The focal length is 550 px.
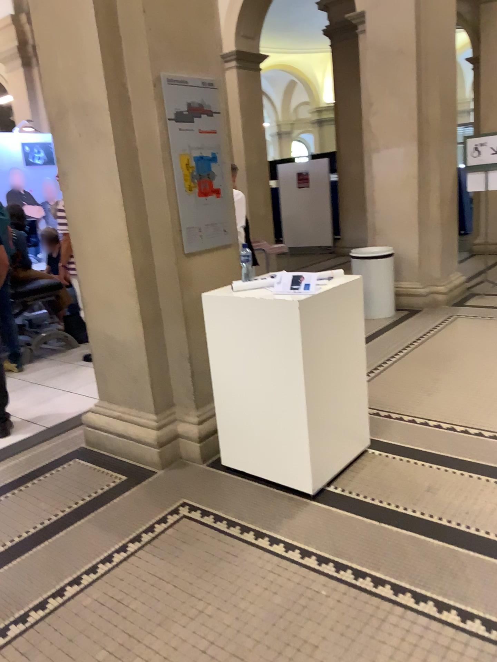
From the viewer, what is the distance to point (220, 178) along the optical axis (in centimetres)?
319

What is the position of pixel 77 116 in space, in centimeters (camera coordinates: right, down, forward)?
(-91, -112, 291)

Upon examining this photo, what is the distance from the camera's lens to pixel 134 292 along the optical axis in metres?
3.01

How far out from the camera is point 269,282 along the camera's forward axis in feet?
9.27

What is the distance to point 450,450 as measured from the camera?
3021mm

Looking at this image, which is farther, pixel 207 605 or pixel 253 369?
pixel 253 369

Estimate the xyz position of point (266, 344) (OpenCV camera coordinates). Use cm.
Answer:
(8, 7, 260)

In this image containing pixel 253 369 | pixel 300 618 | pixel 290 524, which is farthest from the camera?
pixel 253 369

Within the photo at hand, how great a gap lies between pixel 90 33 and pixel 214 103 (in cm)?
73

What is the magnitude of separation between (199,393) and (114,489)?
2.27 feet

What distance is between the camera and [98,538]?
2.54 meters

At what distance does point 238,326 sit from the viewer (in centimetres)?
268

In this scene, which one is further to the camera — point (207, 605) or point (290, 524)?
point (290, 524)

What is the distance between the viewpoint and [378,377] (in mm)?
4156

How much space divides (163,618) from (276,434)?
3.25 ft

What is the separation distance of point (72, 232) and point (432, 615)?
2.61m

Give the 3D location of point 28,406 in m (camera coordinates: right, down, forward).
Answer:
(-1.68, 0.58, 4.18)

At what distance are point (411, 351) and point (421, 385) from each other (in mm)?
760

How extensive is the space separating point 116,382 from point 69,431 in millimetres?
719

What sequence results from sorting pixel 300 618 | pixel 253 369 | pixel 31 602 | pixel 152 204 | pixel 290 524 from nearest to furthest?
1. pixel 300 618
2. pixel 31 602
3. pixel 290 524
4. pixel 253 369
5. pixel 152 204

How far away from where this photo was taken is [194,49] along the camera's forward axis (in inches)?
115

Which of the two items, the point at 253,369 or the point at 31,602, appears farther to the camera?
the point at 253,369

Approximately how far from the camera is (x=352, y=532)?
2.40 m
